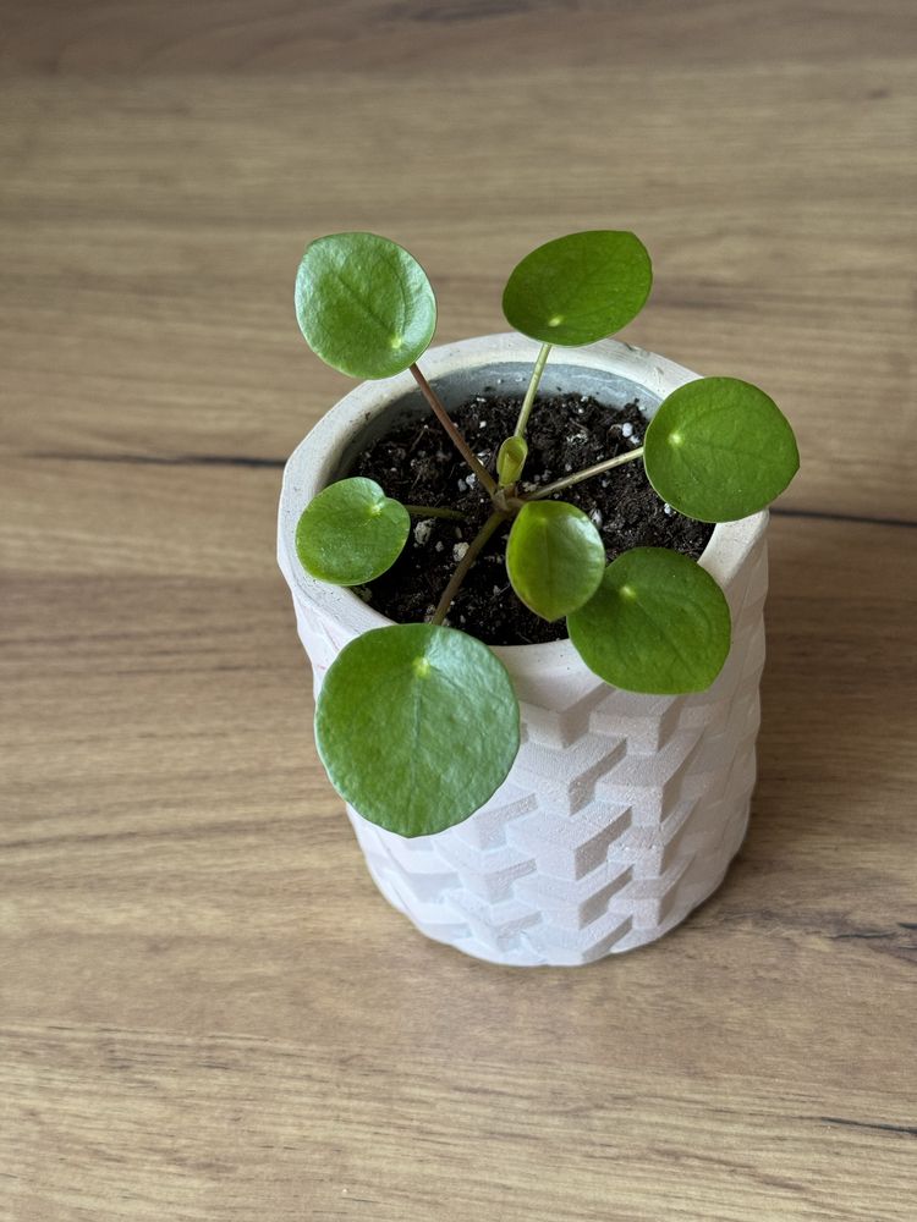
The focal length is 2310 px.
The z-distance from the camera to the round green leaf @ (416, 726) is 40.1 cm.
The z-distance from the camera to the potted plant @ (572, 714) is 41.9 cm.
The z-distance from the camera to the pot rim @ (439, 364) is 46.7 cm.
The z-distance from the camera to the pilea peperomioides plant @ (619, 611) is 40.9 cm.
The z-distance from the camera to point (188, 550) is 59.0 cm.
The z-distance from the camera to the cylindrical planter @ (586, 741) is 42.8 cm.
